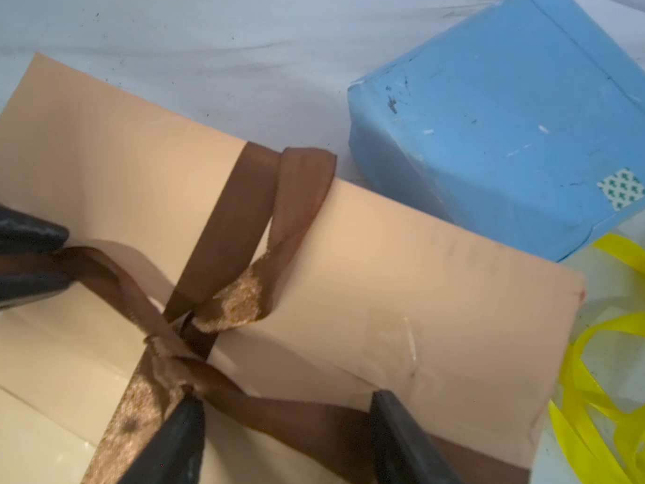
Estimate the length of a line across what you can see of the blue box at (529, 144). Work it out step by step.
Actual size ≈ 13.3 cm
Endpoints: (454, 25), (591, 242)
Size in pixels = √((591 − 454)² + (242 − 25)²) = 257 px
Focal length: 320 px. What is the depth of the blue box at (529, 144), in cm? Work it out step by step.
Depth = focal length × actual size / size in pixels = 320 × 13.3 / 257 = 16.6 cm
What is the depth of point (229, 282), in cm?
10.7
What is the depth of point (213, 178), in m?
0.118
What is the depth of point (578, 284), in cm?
9.8
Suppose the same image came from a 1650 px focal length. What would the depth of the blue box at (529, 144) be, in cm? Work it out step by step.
Depth = focal length × actual size / size in pixels = 1650 × 13.3 / 257 = 85.4 cm
